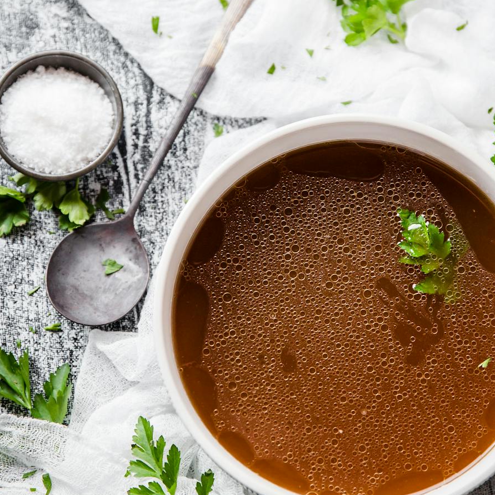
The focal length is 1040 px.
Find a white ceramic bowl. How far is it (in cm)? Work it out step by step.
Location: (466, 169)
Edge pixels: (271, 133), (472, 487)
Size in the image = √((472 - 271)² + (487 - 133)²) = 407 px
True size ≈ 17.8 cm
Depth = focal length × true size / size in the image = 1040 × 17.8 / 407 = 45.5 cm
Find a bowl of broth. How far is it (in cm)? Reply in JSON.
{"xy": [355, 319], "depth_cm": 46.2}
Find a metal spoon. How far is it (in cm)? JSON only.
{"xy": [120, 237], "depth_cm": 53.9}
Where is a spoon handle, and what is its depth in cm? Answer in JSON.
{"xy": [201, 76], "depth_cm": 54.5}
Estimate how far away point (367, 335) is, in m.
0.461
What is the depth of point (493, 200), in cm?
46.7
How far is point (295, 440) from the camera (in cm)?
46.0
